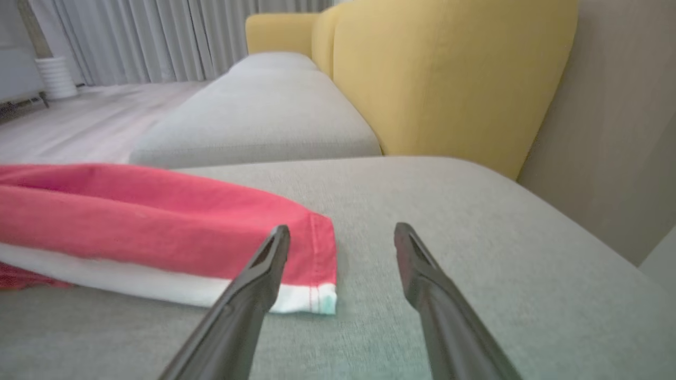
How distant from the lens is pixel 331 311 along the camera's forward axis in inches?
6.66

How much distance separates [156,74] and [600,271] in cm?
395.2

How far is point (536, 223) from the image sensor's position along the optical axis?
0.906 ft

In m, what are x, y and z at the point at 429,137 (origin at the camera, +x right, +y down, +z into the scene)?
(0.184, -0.150, 0.527)

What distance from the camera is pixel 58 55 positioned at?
248.6 centimetres

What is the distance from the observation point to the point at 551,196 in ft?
1.817

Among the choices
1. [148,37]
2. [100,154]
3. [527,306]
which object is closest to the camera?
[527,306]

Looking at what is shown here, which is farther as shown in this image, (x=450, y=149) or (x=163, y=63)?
(x=163, y=63)

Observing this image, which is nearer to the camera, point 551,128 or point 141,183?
point 141,183

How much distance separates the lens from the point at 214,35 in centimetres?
285.8

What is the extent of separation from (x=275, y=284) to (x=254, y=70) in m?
1.401

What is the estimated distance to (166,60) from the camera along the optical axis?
289.5cm

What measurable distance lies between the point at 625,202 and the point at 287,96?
797 millimetres

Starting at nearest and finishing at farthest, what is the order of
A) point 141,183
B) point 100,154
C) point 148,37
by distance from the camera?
1. point 141,183
2. point 100,154
3. point 148,37

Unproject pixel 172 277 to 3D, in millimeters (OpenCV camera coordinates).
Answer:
(-109, 44, 168)

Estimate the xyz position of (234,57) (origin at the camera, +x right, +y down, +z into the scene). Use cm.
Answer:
(-121.9, -180.3, 300.4)

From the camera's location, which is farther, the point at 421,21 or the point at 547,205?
the point at 421,21

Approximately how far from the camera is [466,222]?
26.3 cm

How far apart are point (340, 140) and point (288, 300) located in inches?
18.08

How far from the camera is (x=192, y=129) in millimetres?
555

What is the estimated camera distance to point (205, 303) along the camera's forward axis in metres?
0.165

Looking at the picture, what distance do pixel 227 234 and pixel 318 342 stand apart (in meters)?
0.089

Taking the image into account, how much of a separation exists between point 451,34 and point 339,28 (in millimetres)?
956
